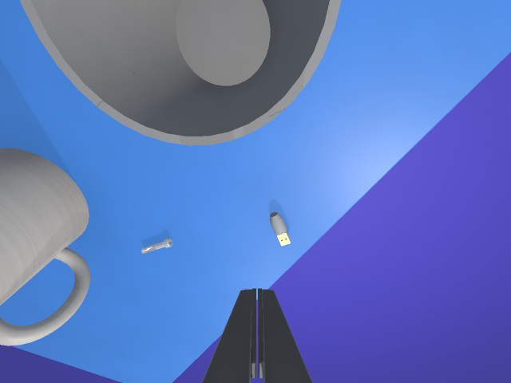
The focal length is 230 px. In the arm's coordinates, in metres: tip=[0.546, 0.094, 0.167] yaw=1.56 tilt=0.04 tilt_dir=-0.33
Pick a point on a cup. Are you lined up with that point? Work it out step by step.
Cup: pixel (187, 60)
Spot straight below the gripper: (258, 202)
Gap right in the picture ≈ -0.044 m
Gap up in the picture ≈ 0.100 m
Picture right, in the arm's axes = (cos(yaw), sin(yaw)) = (cos(1.56), sin(1.56)) = (0.011, 1.000)
Picture up, in the arm's axes = (-sin(yaw), cos(yaw)) = (-1.000, 0.011)
Move = gap right × picture right + gap up × picture up = -0.044 × (0.011, 1.000) + 0.100 × (-1.000, 0.011) = (-0.100, -0.043) m
Target = tip + move = (0.546, 0.094) + (-0.100, -0.043) = (0.446, 0.051) m
Distance to move = √((-0.100)² + (-0.043)²) = 0.109 m
Lined up (within 0.02 m)? 0.109 ≥ 0.02, so no
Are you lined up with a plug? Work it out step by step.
Plug: pixel (279, 228)
Spot straight below the gripper: (258, 202)
Gap right in the picture ≈ 0.017 m
Gap up in the picture ≈ -0.018 m
Picture right, in the arm's axes = (cos(yaw), sin(yaw)) = (cos(1.56), sin(1.56)) = (0.011, 1.000)
Picture up, in the arm's axes = (-sin(yaw), cos(yaw)) = (-1.000, 0.011)
Move = gap right × picture right + gap up × picture up = 0.017 × (0.011, 1.000) + (-0.018) × (-1.000, 0.011) = (0.018, 0.017) m
Target = tip + move = (0.546, 0.094) + (0.018, 0.017) = (0.564, 0.111) m
Distance to move = √(0.018² + 0.017²) = 0.025 m
Lined up (within 0.02 m)? 0.025 ≥ 0.02, so no
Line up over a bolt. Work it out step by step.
Bolt: pixel (158, 246)
Spot straight below the gripper: (258, 202)
Gap right in the picture ≈ -0.087 m
Gap up in the picture ≈ -0.041 m
Picture right, in the arm's axes = (cos(yaw), sin(yaw)) = (cos(1.56), sin(1.56)) = (0.011, 1.000)
Picture up, in the arm's axes = (-sin(yaw), cos(yaw)) = (-1.000, 0.011)
Move = gap right × picture right + gap up × picture up = -0.087 × (0.011, 1.000) + (-0.041) × (-1.000, 0.011) = (0.040, -0.087) m
Target = tip + move = (0.546, 0.094) + (0.040, -0.087) = (0.586, 0.007) m
Distance to move = √(0.040² + (-0.087)²) = 0.096 m
Already lined up (within 0.02 m)? 0.096 ≥ 0.02, so no
